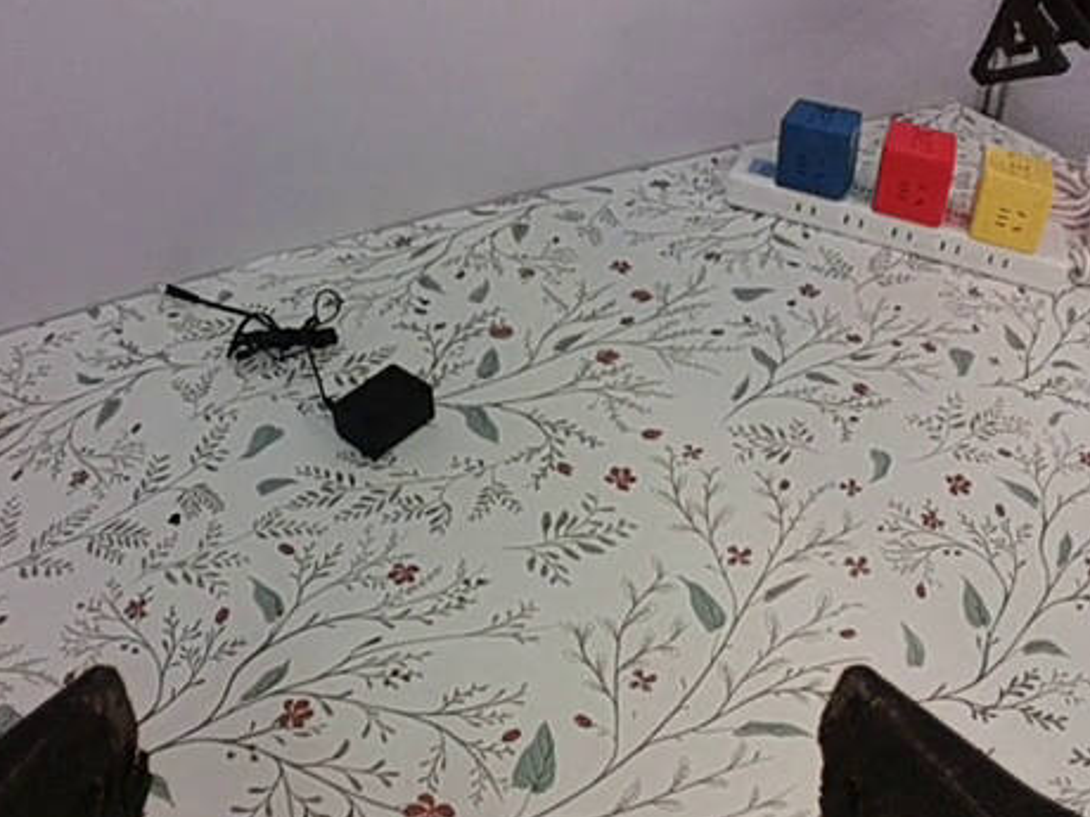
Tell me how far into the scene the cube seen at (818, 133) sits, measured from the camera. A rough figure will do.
approximately 58 cm
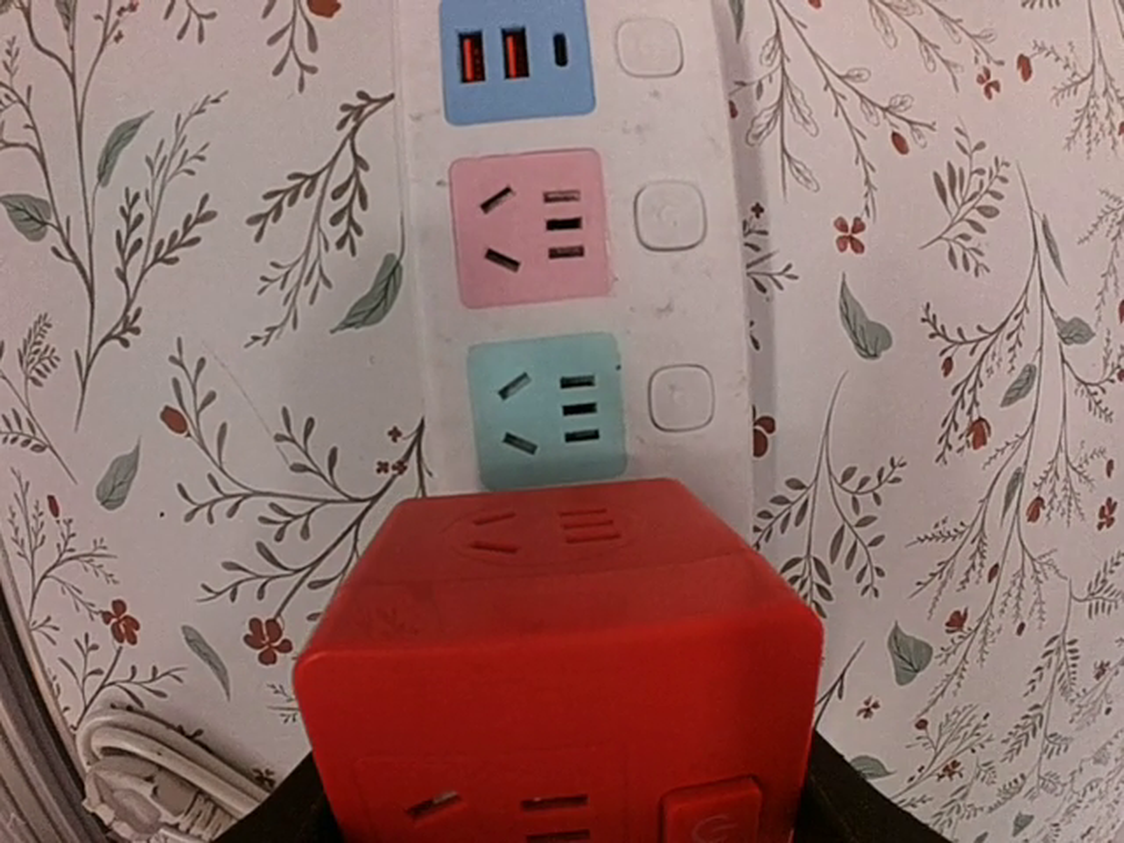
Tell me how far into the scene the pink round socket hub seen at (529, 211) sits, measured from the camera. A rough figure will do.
approximately 13 cm
